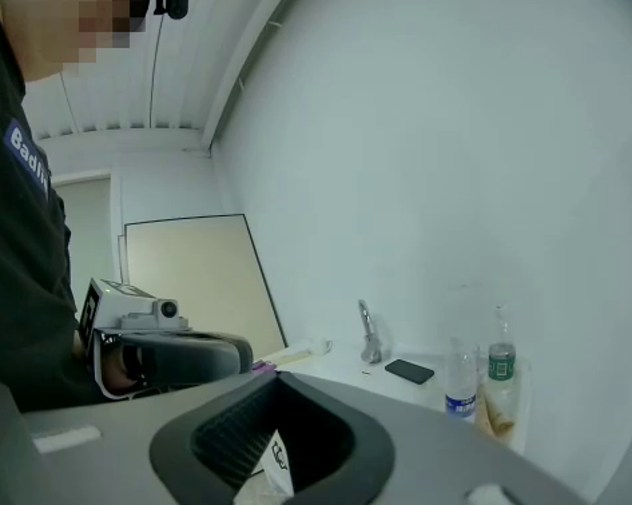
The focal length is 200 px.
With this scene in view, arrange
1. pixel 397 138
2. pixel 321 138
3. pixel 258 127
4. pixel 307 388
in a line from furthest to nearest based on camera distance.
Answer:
pixel 258 127 > pixel 321 138 > pixel 397 138 > pixel 307 388

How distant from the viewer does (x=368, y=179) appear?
0.735 meters

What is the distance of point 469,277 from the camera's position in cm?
51.4

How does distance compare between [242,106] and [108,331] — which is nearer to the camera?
[108,331]

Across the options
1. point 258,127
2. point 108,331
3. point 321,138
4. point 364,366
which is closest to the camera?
point 108,331

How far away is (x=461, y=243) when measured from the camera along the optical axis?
0.528 meters

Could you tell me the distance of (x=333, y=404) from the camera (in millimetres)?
68

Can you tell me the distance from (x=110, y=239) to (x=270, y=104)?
1650mm

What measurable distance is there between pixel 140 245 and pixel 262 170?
941mm

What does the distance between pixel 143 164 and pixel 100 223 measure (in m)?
0.678

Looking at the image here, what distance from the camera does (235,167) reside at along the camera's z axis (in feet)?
5.221

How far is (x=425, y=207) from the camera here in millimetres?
598

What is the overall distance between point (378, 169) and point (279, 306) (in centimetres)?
101.3

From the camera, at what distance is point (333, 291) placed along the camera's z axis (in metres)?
0.928

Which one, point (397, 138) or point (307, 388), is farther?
point (397, 138)

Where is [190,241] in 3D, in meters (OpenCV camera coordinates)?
(-0.843, -0.092, 1.208)

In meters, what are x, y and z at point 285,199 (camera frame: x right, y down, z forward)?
(-0.169, -0.301, 1.124)

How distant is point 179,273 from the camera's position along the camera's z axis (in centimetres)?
109.6

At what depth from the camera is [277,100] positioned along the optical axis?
1.072 meters

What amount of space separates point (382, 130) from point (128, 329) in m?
0.831

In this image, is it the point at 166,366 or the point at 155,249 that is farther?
the point at 155,249

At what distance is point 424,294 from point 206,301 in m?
1.176

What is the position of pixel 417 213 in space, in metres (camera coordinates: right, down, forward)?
(0.320, -0.127, 0.618)
